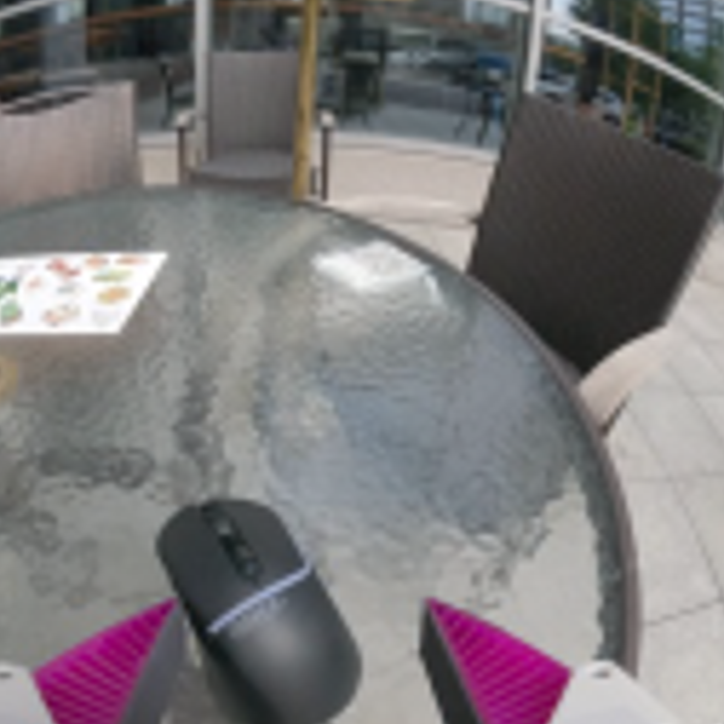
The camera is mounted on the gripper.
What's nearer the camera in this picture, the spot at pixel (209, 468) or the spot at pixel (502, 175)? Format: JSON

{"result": "spot at pixel (209, 468)"}

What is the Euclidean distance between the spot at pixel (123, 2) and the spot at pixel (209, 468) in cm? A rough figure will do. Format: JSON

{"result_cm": 313}

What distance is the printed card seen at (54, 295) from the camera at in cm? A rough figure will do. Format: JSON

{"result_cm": 40}

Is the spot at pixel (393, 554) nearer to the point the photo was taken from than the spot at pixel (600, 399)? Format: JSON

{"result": true}

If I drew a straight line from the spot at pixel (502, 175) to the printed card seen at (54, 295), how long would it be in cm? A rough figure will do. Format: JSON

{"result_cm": 95}

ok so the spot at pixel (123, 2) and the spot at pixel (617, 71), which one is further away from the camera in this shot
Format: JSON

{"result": "spot at pixel (617, 71)"}

